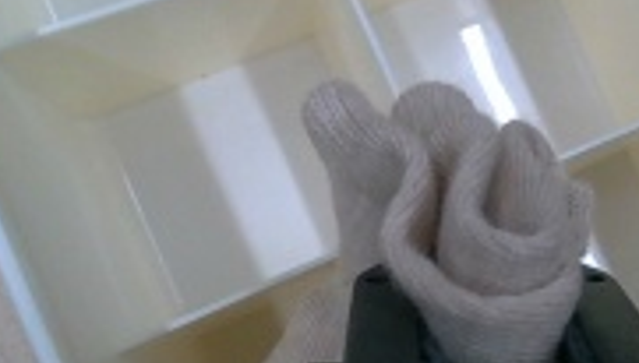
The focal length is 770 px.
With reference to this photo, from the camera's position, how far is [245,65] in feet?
0.64

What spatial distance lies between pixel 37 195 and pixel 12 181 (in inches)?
0.42

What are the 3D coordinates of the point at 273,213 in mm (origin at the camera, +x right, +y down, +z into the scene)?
(-11, 8, 190)

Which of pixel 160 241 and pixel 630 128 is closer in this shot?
pixel 630 128

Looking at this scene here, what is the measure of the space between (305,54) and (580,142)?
0.07 metres

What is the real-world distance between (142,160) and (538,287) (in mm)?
130

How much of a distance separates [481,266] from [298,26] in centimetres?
11.9

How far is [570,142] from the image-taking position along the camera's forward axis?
7.62 inches

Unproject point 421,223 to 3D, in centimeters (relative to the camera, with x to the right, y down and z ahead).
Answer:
(1.2, 0.5, 8.7)

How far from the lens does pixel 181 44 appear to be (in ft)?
0.56

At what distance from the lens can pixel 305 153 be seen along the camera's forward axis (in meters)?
0.19

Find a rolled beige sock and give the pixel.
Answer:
[467,244]

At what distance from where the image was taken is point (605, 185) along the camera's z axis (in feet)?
0.63

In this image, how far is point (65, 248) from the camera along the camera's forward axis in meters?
0.14

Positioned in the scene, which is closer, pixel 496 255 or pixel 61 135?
pixel 496 255

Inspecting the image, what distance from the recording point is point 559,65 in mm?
198

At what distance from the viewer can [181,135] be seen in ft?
0.63

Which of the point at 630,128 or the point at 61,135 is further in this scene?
the point at 61,135
